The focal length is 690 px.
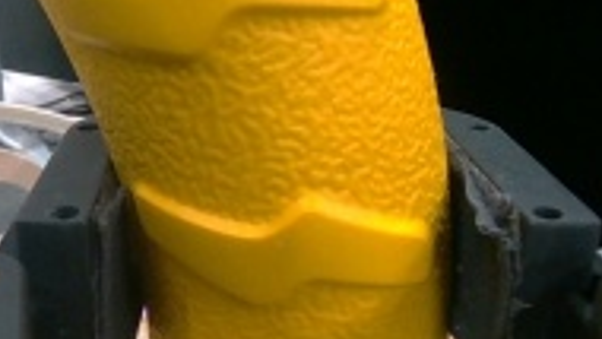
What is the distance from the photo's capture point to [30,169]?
0.41 metres

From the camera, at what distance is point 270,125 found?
0.08 metres

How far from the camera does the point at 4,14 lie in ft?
6.91

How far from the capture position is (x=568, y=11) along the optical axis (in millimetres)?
1090

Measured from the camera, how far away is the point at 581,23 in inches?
42.80

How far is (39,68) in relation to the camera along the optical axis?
215.6 cm

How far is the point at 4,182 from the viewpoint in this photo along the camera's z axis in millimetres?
424
